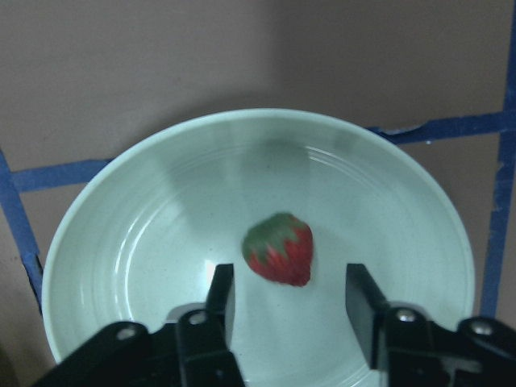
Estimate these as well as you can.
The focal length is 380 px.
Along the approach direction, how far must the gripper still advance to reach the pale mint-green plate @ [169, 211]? I'd say 0.7 in.
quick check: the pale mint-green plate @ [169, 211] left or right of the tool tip It's left for the pale mint-green plate @ [169, 211].
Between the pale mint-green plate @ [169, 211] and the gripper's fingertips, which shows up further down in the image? In the image, the gripper's fingertips appear further down.
